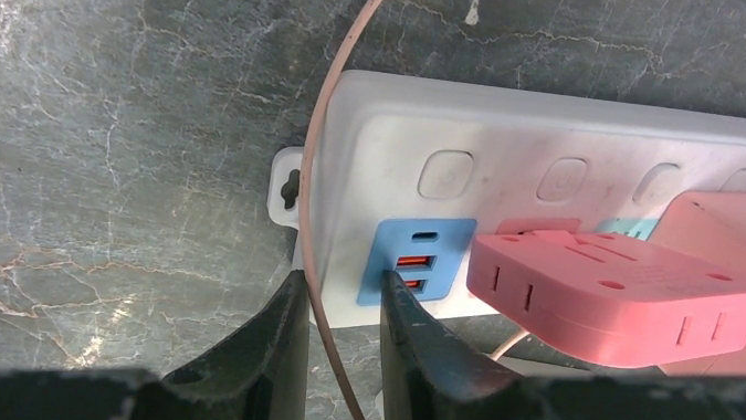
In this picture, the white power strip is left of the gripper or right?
That's right.

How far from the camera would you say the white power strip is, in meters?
That's 0.128 m.

